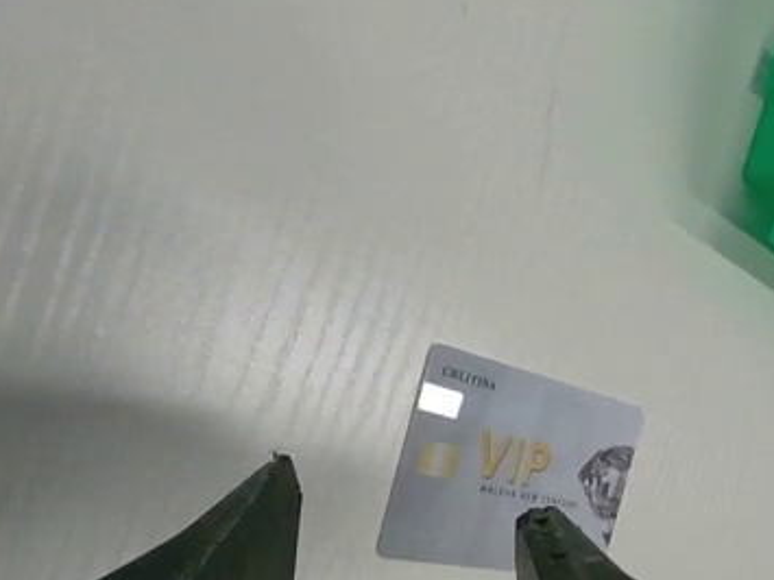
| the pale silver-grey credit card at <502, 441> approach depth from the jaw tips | 59 millimeters |
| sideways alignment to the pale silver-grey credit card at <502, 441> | right by 21 millimeters |
